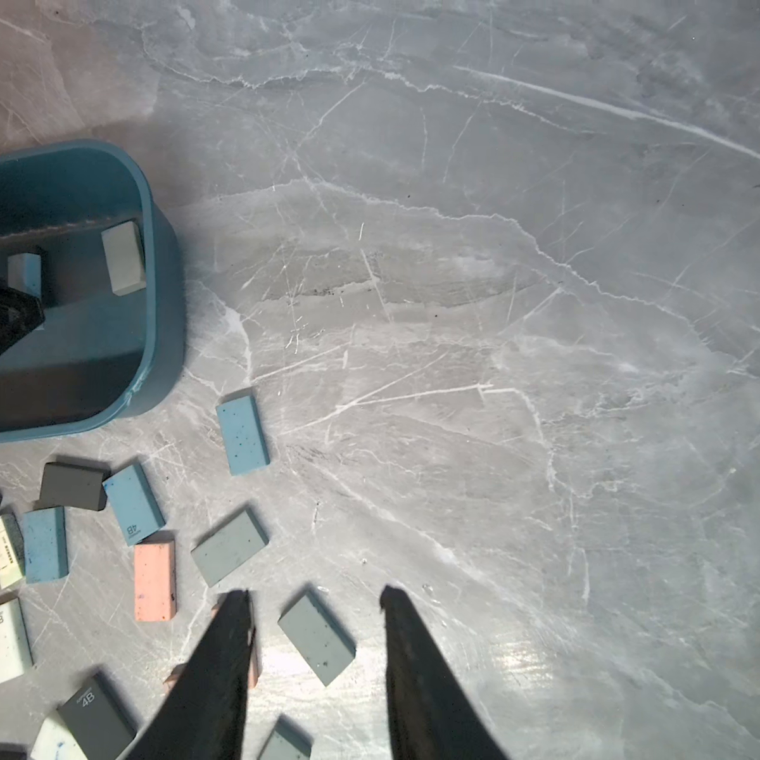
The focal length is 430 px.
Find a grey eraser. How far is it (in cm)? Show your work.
Position in the image: (311, 629)
Opposite edges: (299, 652), (336, 623)
Span in pixels = sqrt((336 - 299)^2 + (652 - 623)^2) = 47 px
True span ≈ 2.8 cm
Distance from the camera = focal length * true span / span in pixels = 430 * 2.8 / 47 = 25.6 cm
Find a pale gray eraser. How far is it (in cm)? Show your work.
Position in the image: (121, 239)
Opposite edges: (118, 225), (131, 292)
Span in pixels = sqrt((131 - 118)^2 + (292 - 225)^2) = 68 px
True span ≈ 4.8 cm
Distance from the camera = focal length * true span / span in pixels = 430 * 4.8 / 68 = 30.4 cm
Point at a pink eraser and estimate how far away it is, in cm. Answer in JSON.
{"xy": [155, 555], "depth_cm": 27.7}
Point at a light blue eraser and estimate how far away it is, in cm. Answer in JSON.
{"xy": [235, 413], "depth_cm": 28.2}
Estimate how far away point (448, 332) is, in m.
0.279
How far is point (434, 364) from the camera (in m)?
0.278
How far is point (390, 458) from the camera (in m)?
0.274
